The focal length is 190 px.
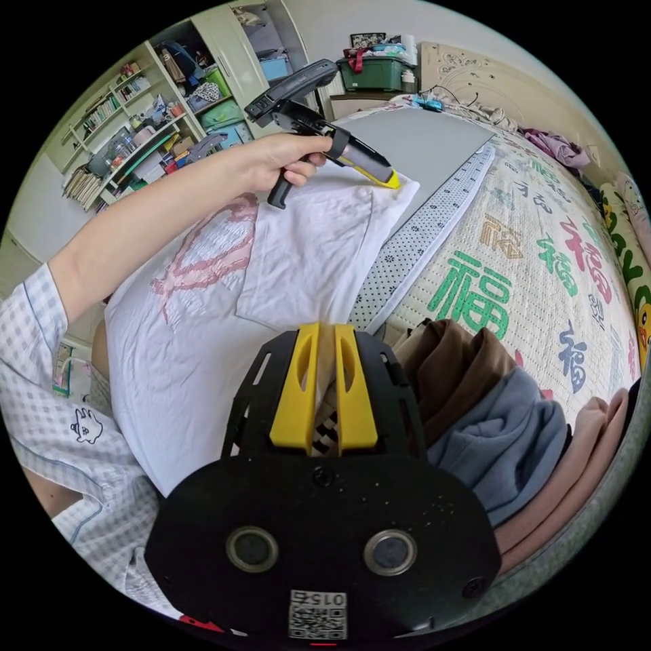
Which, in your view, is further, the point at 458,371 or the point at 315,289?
the point at 315,289

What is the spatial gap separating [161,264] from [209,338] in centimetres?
41.4

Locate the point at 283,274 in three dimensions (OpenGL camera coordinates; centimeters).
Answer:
(-6.9, 10.1, -33.2)

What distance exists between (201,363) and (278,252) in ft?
0.84

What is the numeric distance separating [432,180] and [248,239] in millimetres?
489

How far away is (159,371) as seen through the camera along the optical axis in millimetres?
325

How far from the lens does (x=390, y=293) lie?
0.951 feet

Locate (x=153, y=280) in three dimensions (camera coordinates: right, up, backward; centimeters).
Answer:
(-53.0, 16.0, -45.1)

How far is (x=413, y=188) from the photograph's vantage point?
34.6cm

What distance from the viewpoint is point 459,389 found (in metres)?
0.13

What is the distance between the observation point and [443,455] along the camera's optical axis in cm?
12.1

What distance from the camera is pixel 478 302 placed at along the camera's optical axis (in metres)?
0.25

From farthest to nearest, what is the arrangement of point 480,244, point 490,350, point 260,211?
point 260,211, point 480,244, point 490,350

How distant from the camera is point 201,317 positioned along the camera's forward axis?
343 millimetres

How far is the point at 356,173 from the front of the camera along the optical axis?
395 millimetres

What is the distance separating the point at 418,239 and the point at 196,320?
0.46 metres

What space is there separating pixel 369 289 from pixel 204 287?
343 millimetres

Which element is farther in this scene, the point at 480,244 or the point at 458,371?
the point at 480,244

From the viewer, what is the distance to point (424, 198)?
33.5cm

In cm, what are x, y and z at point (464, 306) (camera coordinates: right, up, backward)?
(22.6, 4.0, -25.3)

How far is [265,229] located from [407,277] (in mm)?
319

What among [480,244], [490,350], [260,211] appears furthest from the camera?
[260,211]

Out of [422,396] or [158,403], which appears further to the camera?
[158,403]
